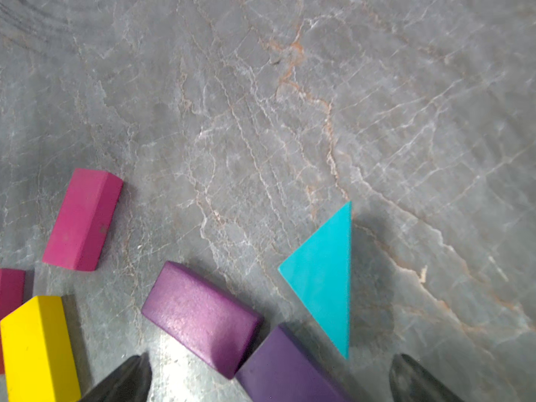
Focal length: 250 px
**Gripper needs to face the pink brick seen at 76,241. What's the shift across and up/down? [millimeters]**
left: 119, up: 11

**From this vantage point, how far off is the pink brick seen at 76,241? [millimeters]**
153

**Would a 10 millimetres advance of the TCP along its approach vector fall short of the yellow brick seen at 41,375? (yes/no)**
yes

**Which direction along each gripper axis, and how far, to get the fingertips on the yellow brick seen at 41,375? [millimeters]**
left: 125, down: 42, forward: 24

